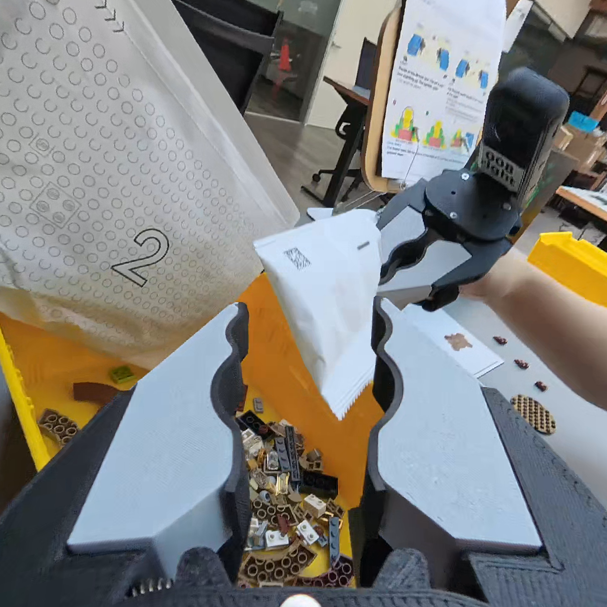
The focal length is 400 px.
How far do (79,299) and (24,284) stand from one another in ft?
0.102

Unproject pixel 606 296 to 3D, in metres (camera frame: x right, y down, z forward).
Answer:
(0.624, -0.010, 0.821)

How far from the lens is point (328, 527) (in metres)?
0.295

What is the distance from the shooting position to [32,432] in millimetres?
191

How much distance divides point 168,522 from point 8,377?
0.650ft

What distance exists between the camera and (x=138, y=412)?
86 mm

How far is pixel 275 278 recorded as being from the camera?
0.547 ft

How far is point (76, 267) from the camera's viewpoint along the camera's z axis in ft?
0.822

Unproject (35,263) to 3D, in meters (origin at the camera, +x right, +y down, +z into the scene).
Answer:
(-0.152, -0.021, 0.236)

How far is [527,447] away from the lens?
7.5cm

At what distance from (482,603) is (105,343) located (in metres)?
0.297

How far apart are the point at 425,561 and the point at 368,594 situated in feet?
0.057

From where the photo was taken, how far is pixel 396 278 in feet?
0.919

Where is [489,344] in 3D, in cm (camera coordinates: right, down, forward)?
(29.7, 6.9, 63.6)

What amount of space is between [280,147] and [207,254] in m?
4.024

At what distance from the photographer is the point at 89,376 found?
0.341 m

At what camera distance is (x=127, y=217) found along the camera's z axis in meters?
0.258
